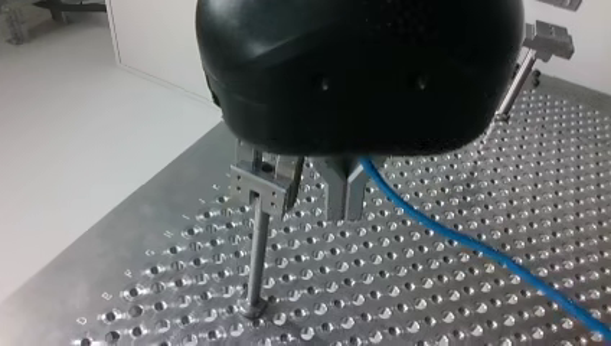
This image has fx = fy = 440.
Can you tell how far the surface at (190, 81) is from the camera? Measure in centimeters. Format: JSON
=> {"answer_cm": 162.8}
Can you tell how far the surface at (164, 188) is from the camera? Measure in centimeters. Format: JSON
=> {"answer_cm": 35.7}
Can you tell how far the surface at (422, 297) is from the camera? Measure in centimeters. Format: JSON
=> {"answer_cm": 31.7}
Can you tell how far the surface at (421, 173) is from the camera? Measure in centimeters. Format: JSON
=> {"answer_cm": 42.1}
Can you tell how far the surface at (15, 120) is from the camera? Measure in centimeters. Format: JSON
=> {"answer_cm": 142.1}
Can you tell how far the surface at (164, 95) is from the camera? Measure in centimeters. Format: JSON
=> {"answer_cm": 164.4}
